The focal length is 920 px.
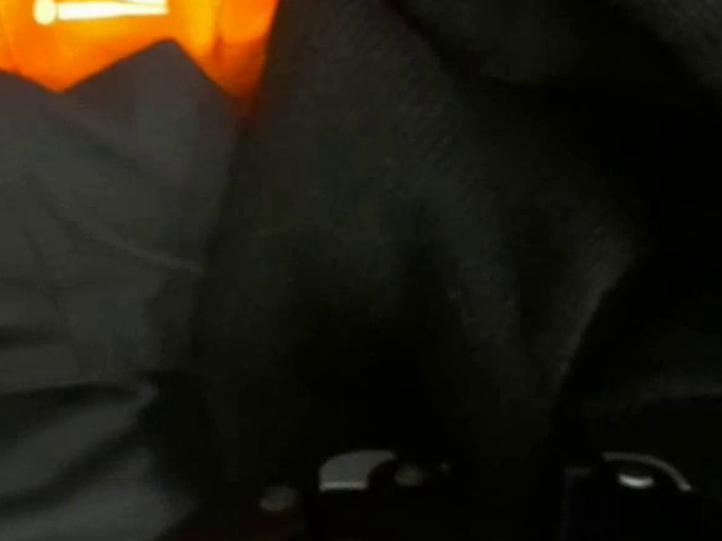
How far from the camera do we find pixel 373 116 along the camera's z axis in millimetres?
144

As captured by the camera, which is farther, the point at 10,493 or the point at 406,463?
the point at 10,493

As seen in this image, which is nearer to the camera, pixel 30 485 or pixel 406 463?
pixel 406 463

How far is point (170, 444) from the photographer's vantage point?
0.16 meters

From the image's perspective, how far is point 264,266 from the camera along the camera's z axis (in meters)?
0.15

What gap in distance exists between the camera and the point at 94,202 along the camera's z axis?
5.80 inches

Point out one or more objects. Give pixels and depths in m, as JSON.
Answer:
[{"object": "black head sock", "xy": [450, 171], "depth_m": 0.143}]

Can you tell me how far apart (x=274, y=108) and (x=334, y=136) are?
0.01 m

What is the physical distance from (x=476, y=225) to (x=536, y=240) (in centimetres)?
1.0

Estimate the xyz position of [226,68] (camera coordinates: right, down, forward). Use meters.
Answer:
(-0.023, -0.034, 0.157)

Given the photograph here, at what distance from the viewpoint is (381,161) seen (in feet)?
0.47

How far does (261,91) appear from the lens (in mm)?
150

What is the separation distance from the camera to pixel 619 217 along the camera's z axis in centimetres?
14.5

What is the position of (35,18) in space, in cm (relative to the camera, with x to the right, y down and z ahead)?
(-5.5, -4.3, 15.4)

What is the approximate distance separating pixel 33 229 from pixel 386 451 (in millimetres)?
67

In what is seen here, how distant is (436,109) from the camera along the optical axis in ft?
0.47

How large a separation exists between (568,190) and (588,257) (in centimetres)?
1.1
